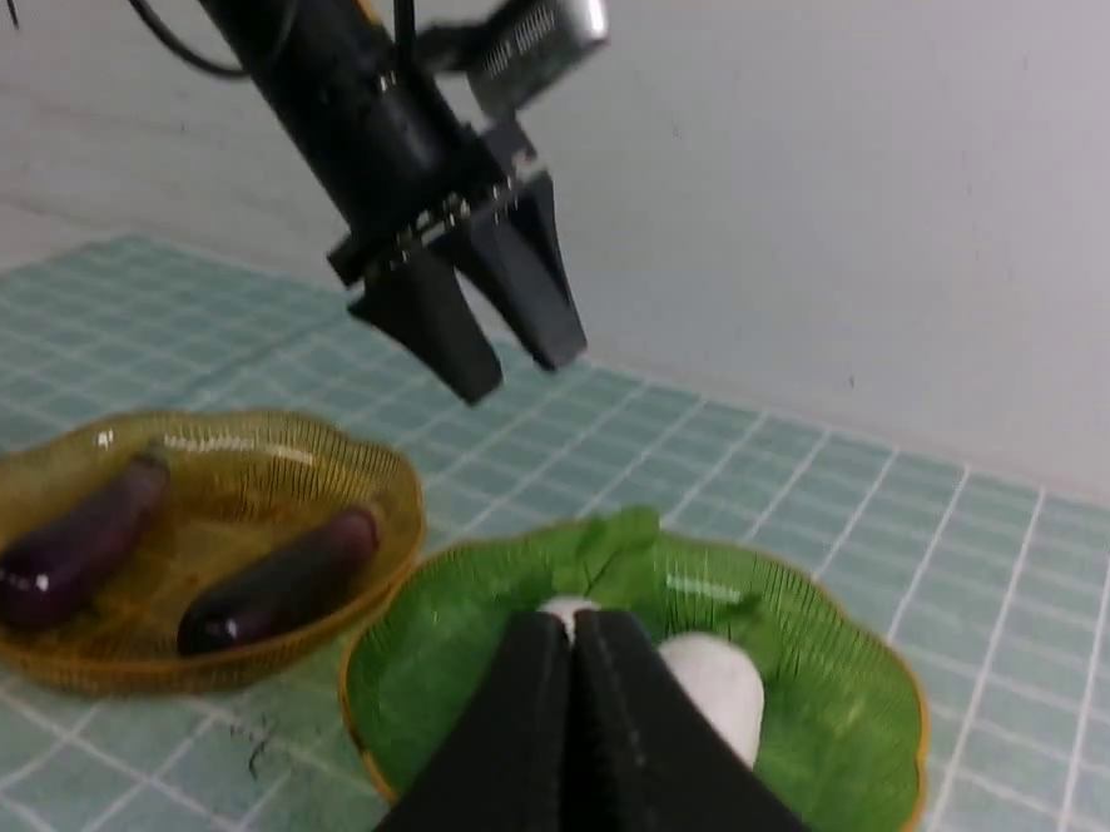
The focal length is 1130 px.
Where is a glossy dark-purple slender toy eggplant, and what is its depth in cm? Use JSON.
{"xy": [57, 564], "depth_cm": 54.9}
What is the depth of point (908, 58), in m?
0.707
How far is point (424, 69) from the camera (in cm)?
46.2
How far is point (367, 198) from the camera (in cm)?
45.0
